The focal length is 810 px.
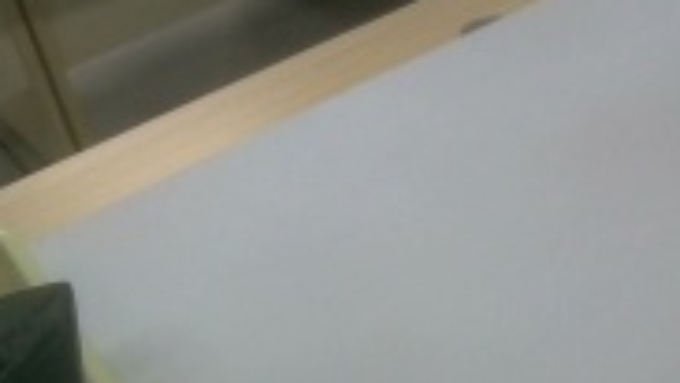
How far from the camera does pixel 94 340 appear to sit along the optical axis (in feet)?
1.197

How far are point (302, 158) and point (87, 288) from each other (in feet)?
0.454

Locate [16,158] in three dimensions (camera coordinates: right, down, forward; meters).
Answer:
(-0.606, -0.060, 1.532)

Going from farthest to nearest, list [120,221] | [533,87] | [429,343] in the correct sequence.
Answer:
[533,87] → [120,221] → [429,343]

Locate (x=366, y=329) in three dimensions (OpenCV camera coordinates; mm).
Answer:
(11, 61, 351)

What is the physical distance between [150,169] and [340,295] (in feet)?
0.627

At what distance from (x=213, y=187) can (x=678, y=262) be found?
0.241m

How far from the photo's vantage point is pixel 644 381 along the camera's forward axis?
31.1 centimetres

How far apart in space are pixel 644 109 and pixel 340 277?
0.210 meters

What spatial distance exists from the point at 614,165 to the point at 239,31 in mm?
1719

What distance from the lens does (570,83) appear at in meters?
0.490

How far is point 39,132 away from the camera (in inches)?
60.58

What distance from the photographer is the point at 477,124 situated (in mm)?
466

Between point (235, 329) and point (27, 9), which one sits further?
point (27, 9)

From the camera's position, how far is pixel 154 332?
14.36 inches

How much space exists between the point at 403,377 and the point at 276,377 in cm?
5.3

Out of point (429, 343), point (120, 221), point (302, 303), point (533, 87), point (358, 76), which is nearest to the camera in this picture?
point (429, 343)

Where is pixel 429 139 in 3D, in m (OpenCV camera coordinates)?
(0.050, -0.029, 0.460)

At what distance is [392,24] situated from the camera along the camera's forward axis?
0.627m

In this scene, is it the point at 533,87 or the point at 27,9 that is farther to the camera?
the point at 27,9

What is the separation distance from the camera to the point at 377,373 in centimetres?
33.0

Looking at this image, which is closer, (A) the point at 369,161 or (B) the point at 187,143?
(A) the point at 369,161

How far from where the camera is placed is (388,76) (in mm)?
519
